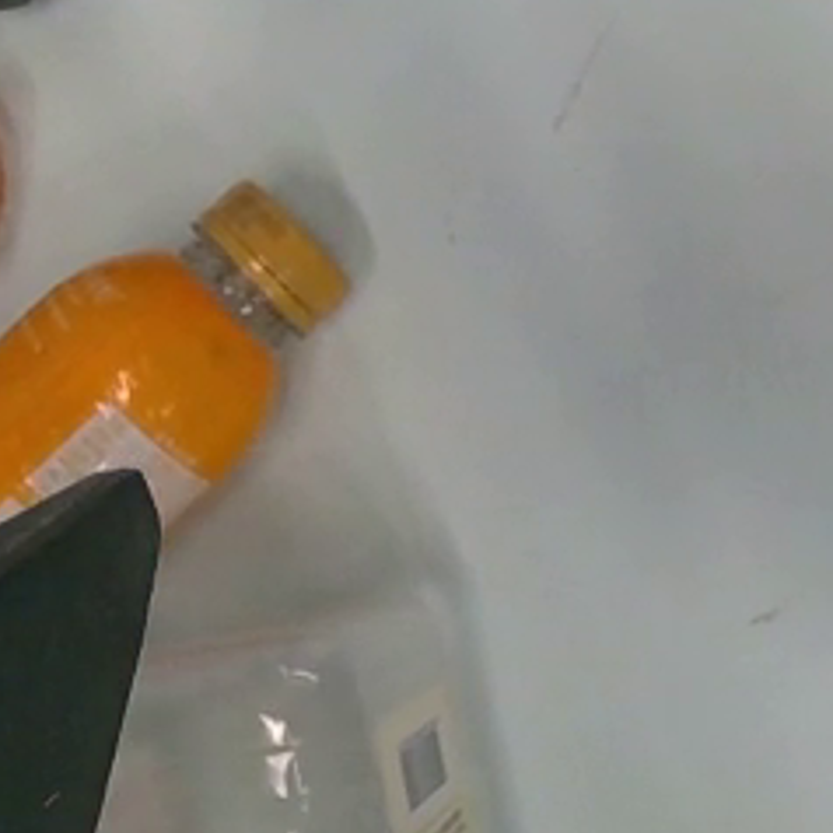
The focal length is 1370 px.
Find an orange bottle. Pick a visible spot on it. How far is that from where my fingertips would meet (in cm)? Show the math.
Where the fingertips would meet: at (543, 504), depth ≈ 14.9 cm
Orange bottle: at (145, 365), depth ≈ 31.5 cm
Ahead = object depth − fingertip depth = 31.5 − 14.9 = 16.6 cm
Right of the fingertips ≈ -9.3 cm
Down from the fingertips ≈ -1.3 cm
Straight-line distance = √(ahead² + right² + down²) = √(16.6² + (-9.3)² + (-1.3)²) = 19.1 cm
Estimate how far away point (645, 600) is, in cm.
34.1
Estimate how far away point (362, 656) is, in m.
0.288
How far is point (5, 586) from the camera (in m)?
0.111
